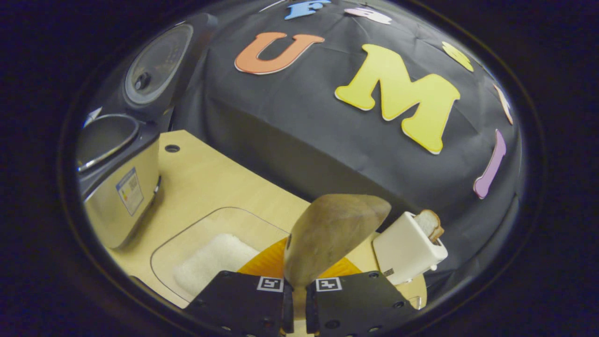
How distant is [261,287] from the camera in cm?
6.3

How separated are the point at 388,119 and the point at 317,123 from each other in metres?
0.200

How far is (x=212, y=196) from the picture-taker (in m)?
0.331

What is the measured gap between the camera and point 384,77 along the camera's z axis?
28.5cm

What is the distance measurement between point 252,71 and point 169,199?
0.531 m

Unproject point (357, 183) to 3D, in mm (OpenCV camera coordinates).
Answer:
(178, 2, 427)

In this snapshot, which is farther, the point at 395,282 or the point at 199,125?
the point at 199,125

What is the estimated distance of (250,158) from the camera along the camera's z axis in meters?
0.541

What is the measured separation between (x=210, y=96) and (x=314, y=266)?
73.6 cm

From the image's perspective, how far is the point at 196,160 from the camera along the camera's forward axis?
0.429m

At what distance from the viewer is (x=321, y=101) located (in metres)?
0.378

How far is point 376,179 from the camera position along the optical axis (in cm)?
39.7

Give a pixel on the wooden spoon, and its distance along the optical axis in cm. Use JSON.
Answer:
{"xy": [327, 234], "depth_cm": 6.8}

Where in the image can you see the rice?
(213, 261)

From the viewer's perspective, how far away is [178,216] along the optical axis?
0.226 m

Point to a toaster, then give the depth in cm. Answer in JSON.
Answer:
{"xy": [407, 252], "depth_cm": 25.2}

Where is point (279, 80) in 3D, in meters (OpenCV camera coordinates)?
(-0.055, -0.372, 0.390)

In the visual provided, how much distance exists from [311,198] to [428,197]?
39.7 cm

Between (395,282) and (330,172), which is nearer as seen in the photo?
(395,282)

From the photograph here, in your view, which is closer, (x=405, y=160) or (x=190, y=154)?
(x=405, y=160)
